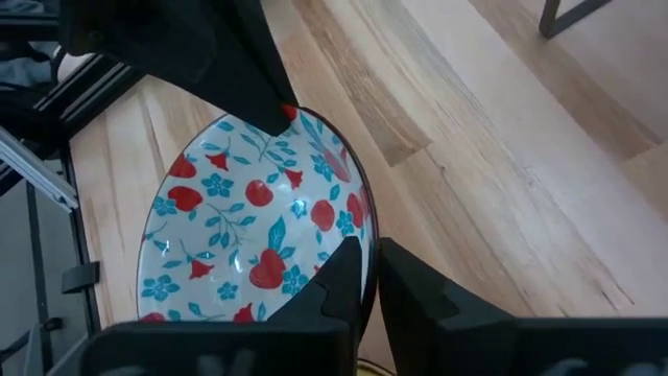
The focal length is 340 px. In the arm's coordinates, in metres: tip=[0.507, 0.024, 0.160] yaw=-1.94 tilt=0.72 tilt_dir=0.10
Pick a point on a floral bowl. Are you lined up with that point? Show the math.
Floral bowl: at (263, 200)
Where the gripper would land, going straight down: (430, 268)
Error right in the image ≈ -0.056 m
Error up in the image ≈ 0.026 m
Image right, in the arm's axes = (cos(yaw), sin(yaw)) = (cos(-1.94), sin(-1.94)) = (-0.361, -0.933)
Image up, in the arm's axes = (-sin(yaw), cos(yaw)) = (0.933, -0.361)
Move = error right × image right + error up × image up = -0.056 × (-0.361, -0.933) + 0.026 × (0.933, -0.361) = (0.044, 0.043) m
Goal = tip + move = (0.507, 0.024) + (0.044, 0.043) = (0.551, 0.067) m
Distance to move = √(0.044² + 0.043²) = 0.062 m
Lined up (within 0.02 m)? 0.062 ≥ 0.02, so no
